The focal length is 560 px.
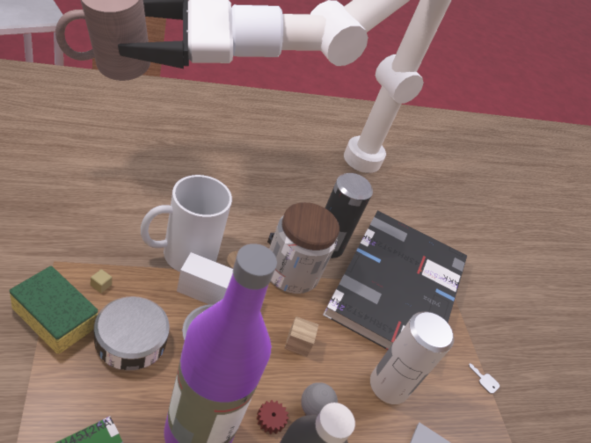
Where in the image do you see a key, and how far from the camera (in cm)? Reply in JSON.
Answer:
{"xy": [485, 381], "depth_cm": 76.9}

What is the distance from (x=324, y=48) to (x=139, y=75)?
22.8cm

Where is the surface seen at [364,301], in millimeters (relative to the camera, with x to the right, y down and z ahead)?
(96, 112, 786)

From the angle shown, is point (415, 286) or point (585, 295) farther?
point (585, 295)

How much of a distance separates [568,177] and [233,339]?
996 millimetres

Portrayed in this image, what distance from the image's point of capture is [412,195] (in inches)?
40.14

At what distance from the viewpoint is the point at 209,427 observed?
52.5 centimetres

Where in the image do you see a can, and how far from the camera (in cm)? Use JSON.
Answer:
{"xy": [131, 333], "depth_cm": 63.9}

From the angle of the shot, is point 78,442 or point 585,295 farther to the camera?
point 585,295

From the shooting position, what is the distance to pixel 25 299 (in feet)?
2.07

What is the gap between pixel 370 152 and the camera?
1010mm

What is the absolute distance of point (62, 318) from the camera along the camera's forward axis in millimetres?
626

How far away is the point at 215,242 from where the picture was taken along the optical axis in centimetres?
73.5

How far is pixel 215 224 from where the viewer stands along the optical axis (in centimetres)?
70.4

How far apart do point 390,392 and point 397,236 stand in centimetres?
28.4

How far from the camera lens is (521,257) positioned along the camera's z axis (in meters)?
0.98

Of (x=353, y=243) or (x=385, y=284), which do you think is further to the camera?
(x=353, y=243)

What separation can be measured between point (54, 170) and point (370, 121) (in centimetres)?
52.1

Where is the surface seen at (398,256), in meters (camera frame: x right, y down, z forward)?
(0.158, 0.053, 0.868)

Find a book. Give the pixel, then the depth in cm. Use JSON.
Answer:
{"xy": [395, 281], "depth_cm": 82.9}
